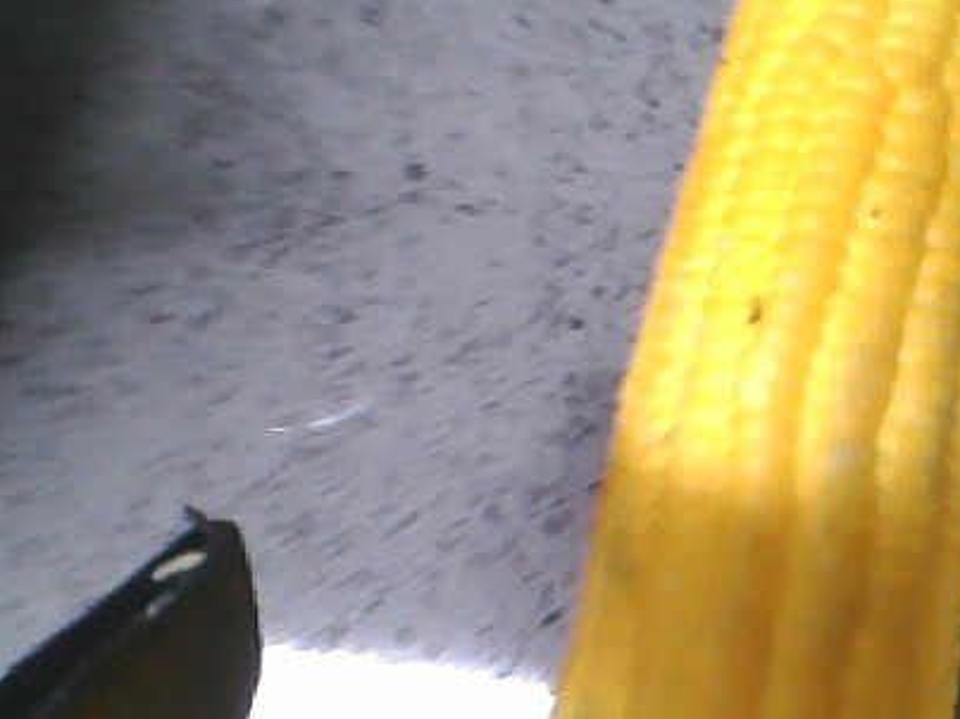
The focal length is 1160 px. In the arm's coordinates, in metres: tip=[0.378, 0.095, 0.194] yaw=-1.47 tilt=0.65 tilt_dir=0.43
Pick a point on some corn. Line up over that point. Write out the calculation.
Corn: pixel (758, 684)
Where the gripper would land: (670, 592)
Gap right in the picture ≈ 0.010 m
Gap up in the picture ≈ -0.010 m
Picture right, in the arm's axes = (cos(yaw), sin(yaw)) = (cos(-1.47), sin(-1.47)) = (0.101, -0.995)
Picture up, in the arm's axes = (-sin(yaw), cos(yaw)) = (0.995, 0.101)
Move = gap right · picture right + gap up · picture up = 0.010 · (0.101, -0.995) + (-0.010) · (0.995, 0.101) = (-0.009, -0.011) m
New position = tip + move = (0.378, 0.095) + (-0.009, -0.011) = (0.369, 0.084) m
Distance to move = √((-0.009)² + (-0.011)²) = 0.014 m
Lined up to begin with (within 0.02 m)? 0.014 < 0.02, so yes
